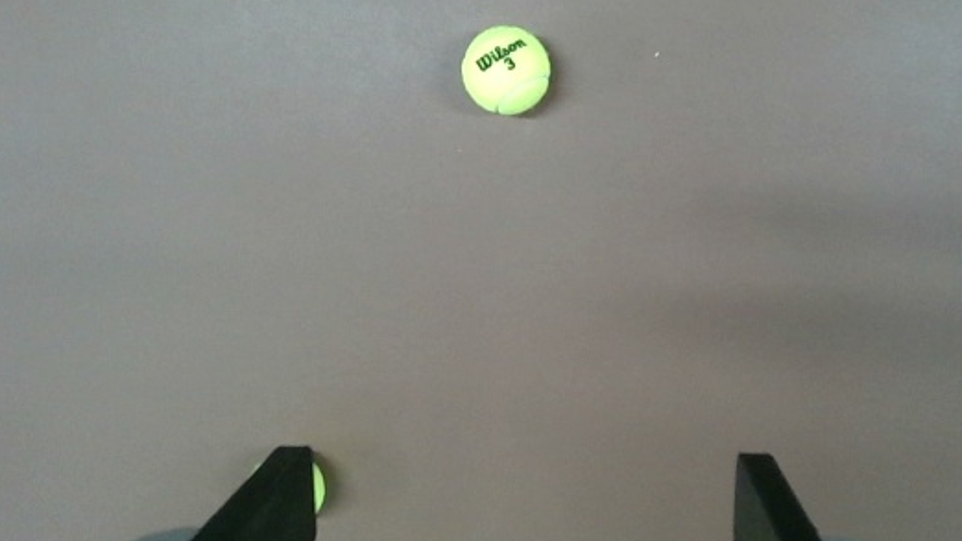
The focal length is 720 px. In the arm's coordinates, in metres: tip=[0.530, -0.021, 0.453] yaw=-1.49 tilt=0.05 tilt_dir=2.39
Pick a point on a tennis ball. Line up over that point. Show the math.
Tennis ball: at (505, 61)
Going straight down, the gripper lands at: (579, 229)
Gap right in the image ≈ -0.051 m
Gap up in the image ≈ 0.137 m
Image right, in the arm's axes = (cos(yaw), sin(yaw)) = (cos(-1.49), sin(-1.49)) = (0.081, -0.997)
Image up, in the arm's axes = (-sin(yaw), cos(yaw)) = (0.997, 0.081)
Move = gap right × image right + gap up × image up = -0.051 × (0.081, -0.997) + 0.137 × (0.997, 0.081) = (0.132, 0.062) m
New position = tip + move = (0.530, -0.021) + (0.132, 0.062) = (0.662, 0.041) m
Distance to move = √(0.132² + 0.062²) = 0.146 m
Lined up before the move (within 0.02 m)? 0.146 ≥ 0.02, so no
